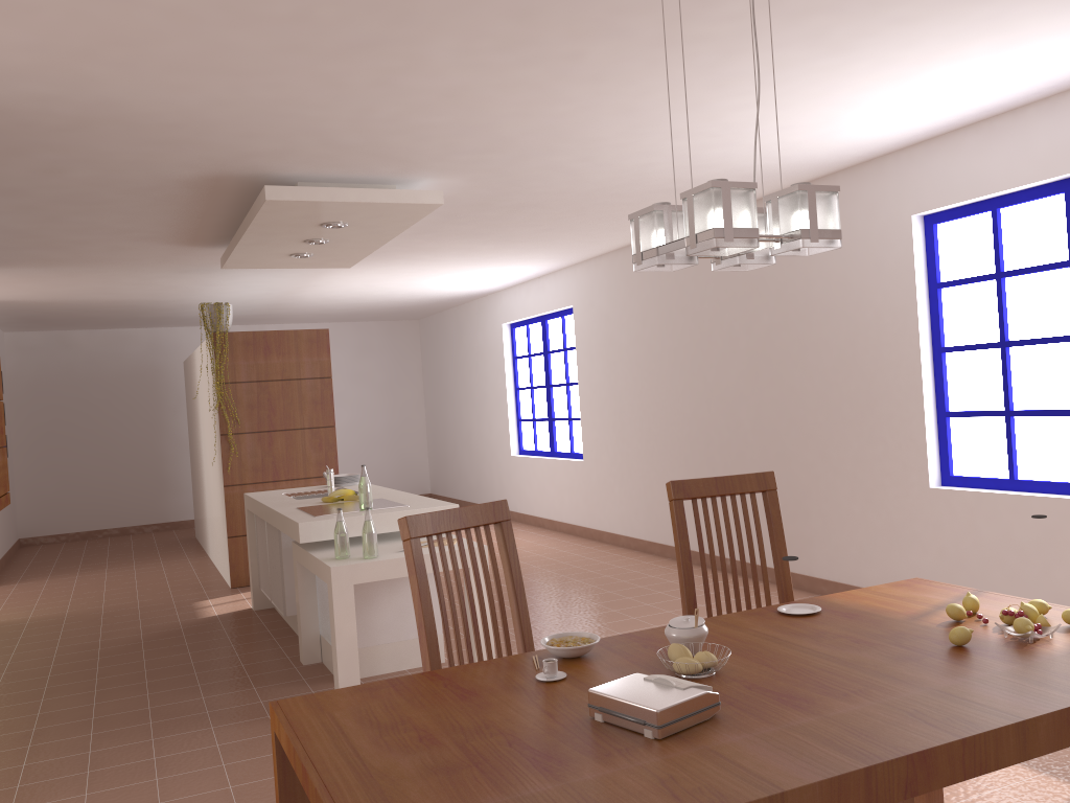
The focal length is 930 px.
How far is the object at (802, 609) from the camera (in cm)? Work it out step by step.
Edges: (777, 609), (821, 609)
Real size ~ 11.3 cm
Size in pixels = 821 - 777 = 44 px
Distance from the camera = focal length * real size / size in pixels = 930 * 11.3 / 44 = 238.8 cm
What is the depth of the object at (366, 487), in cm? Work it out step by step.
Edges: (362, 464), (366, 510)
Real size ~ 23.8 cm
Size in pixels = sqrt((366 - 362)**2 + (510 - 464)**2) = 46 px
Distance from the camera = focal length * real size / size in pixels = 930 * 23.8 / 46 = 481.2 cm
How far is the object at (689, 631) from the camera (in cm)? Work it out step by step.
Edges: (664, 629), (708, 629)
Real size ~ 9.6 cm
Size in pixels = 708 - 664 = 44 px
Distance from the camera = focal length * real size / size in pixels = 930 * 9.6 / 44 = 202.9 cm
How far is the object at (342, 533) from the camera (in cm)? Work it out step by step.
Edges: (340, 508), (342, 559)
Real size ~ 23.7 cm
Size in pixels = sqrt((342 - 340)**2 + (559 - 508)**2) = 51 px
Distance from the camera = focal length * real size / size in pixels = 930 * 23.7 / 51 = 432.2 cm
